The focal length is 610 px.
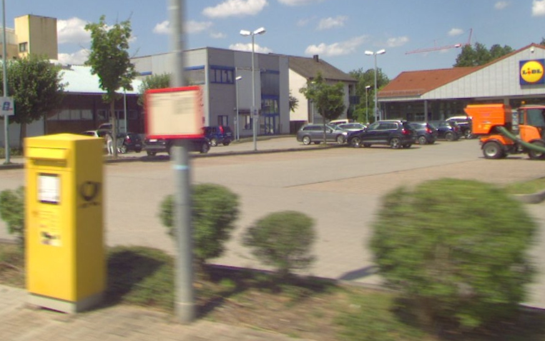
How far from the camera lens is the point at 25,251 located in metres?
5.61

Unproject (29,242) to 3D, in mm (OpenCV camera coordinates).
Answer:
(-2177, 619, 5330)

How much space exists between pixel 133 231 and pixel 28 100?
32.3 m

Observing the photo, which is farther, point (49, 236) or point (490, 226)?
point (49, 236)

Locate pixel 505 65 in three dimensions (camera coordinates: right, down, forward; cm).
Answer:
(1976, -869, 5441)

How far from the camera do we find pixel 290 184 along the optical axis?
15.8 m

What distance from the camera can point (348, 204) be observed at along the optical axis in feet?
38.7

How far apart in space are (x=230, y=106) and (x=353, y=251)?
57569 mm

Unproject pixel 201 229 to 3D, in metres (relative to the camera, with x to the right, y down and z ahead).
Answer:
(-0.59, 0.46, 5.02)

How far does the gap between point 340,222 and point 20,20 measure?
69.9m

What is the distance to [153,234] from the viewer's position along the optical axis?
8515 mm

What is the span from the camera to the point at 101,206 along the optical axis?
4771mm

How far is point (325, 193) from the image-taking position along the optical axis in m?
13.7

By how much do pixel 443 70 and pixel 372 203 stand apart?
55630 mm

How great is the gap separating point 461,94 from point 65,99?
3489cm

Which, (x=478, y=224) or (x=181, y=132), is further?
(x=181, y=132)

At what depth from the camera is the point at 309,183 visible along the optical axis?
16256 mm

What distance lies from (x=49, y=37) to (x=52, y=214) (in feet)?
238

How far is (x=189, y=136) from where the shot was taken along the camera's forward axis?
169 inches

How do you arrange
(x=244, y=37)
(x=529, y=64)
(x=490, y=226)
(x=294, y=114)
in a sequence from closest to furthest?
1. (x=490, y=226)
2. (x=244, y=37)
3. (x=529, y=64)
4. (x=294, y=114)

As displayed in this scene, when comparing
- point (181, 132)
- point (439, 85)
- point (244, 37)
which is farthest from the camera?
point (439, 85)

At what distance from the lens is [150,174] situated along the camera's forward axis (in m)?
18.9

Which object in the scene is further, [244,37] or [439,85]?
[439,85]
